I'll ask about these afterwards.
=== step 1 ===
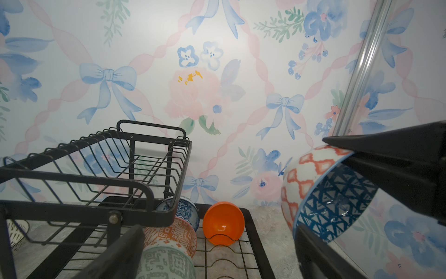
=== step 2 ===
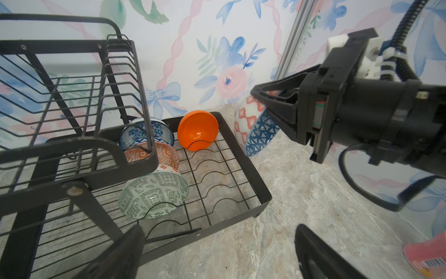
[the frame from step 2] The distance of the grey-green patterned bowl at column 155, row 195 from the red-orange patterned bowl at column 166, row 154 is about 8.6 centimetres.
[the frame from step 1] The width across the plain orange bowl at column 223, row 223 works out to 11.4 centimetres.
